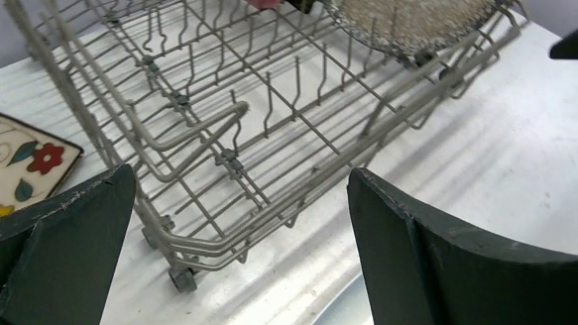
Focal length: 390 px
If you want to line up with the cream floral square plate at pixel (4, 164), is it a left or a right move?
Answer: I'm going with left.
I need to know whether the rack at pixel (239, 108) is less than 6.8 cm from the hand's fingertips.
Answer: no
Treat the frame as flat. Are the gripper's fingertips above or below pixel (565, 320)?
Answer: In the frame, the gripper's fingertips are above pixel (565, 320).
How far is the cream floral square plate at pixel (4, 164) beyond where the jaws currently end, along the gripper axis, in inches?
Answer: Estimated 6.7 in.
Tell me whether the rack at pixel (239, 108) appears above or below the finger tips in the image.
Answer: In the image, the rack at pixel (239, 108) is above the finger tips.
